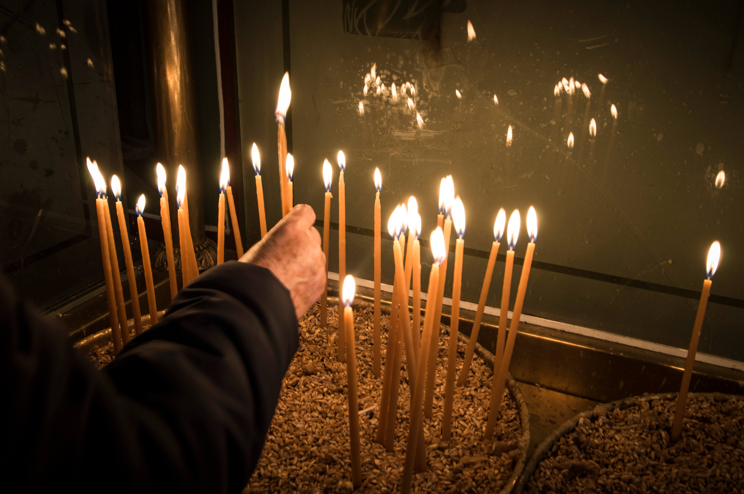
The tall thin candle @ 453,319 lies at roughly 565 millimetres from the camera.
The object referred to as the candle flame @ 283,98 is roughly 42 millimetres long.
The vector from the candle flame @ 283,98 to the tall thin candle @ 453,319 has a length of 246 millimetres.
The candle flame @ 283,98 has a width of 10 millimetres.
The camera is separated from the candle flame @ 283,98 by 522 millimetres.
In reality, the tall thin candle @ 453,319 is 6 millimetres wide.
